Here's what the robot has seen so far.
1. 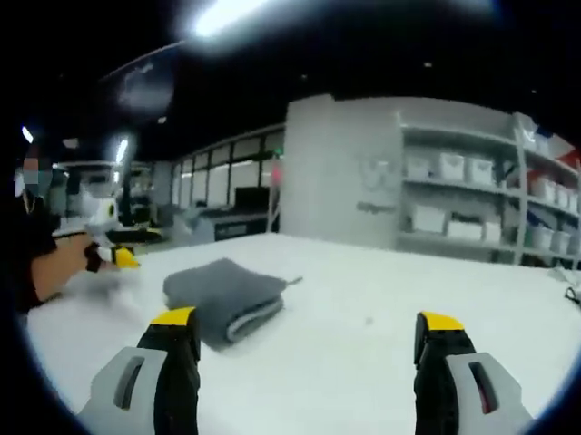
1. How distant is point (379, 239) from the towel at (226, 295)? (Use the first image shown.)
8.0 ft
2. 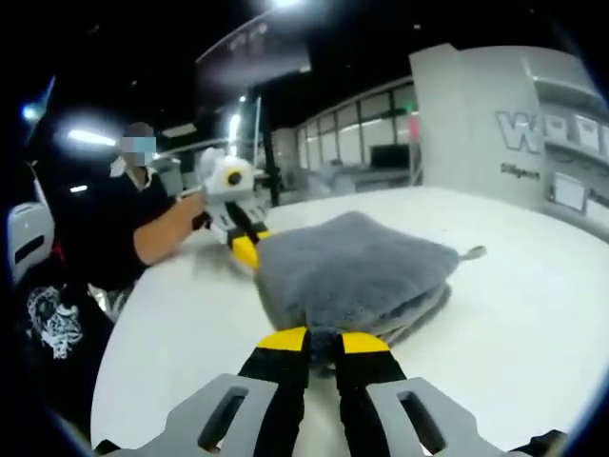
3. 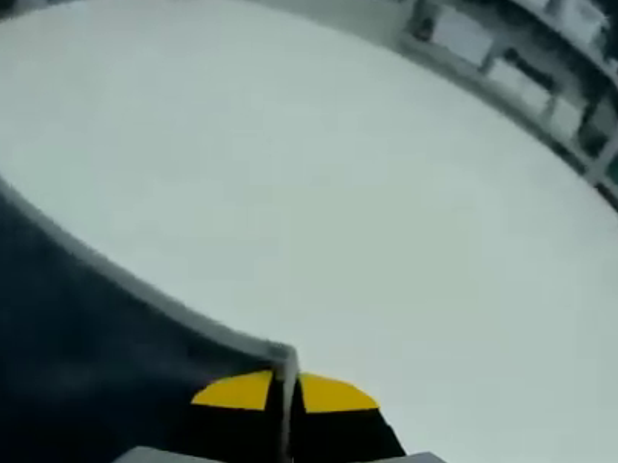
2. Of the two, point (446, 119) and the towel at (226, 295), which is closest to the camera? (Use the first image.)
the towel at (226, 295)
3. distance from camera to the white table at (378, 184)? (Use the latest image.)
0.8 ft
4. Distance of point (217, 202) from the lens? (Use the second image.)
0.9 ft
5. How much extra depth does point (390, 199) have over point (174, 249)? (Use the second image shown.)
0.9 ft
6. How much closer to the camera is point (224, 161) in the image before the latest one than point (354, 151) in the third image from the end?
7.2 ft
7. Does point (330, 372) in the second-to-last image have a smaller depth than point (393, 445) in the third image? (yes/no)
no
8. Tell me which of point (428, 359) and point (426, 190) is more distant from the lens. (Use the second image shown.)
point (426, 190)
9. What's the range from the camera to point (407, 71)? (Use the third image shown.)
2.0 ft
